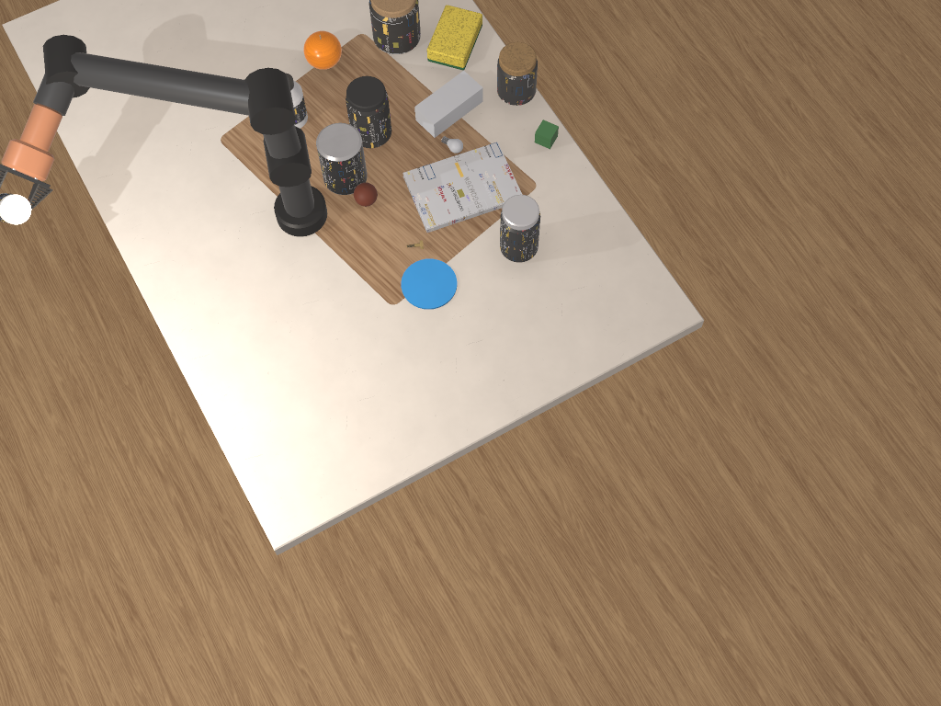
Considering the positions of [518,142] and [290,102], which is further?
[518,142]

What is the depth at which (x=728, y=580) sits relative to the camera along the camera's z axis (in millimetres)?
2755

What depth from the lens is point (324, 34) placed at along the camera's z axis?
2.208 m

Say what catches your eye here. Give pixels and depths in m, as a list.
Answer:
- block [448,104]: 2.168 m
- jar [516,74]: 2.131 m

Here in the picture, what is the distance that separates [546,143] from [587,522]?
983mm

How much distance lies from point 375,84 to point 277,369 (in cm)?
49.6

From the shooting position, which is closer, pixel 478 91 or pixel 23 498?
pixel 478 91

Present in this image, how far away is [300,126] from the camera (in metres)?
2.195

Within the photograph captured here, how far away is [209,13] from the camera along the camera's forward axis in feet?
7.562

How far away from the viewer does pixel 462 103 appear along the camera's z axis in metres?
2.170

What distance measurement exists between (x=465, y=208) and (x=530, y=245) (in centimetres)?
14.7

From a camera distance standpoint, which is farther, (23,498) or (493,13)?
(493,13)

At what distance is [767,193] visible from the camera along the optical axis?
3.164 meters

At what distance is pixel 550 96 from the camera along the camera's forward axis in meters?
3.293

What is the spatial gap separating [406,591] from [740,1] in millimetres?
1819

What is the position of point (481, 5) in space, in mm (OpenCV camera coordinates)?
(31, -933, 3420)

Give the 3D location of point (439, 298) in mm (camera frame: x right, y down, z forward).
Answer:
(-50, -88, 2052)

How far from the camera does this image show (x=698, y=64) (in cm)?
333.1
